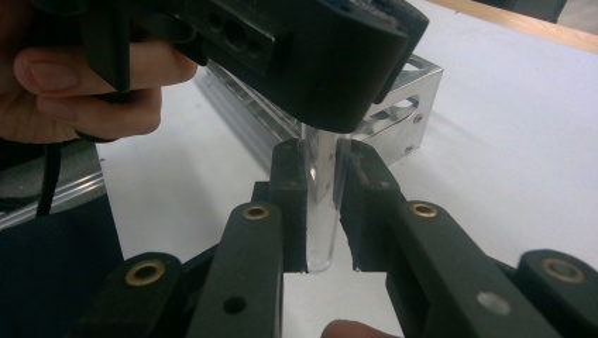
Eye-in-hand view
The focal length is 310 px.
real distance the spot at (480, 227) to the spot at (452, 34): 0.296 m
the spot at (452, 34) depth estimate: 0.394 m
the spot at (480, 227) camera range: 0.204 m
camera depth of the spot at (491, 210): 0.212 m
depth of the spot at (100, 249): 0.270 m
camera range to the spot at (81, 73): 0.109 m
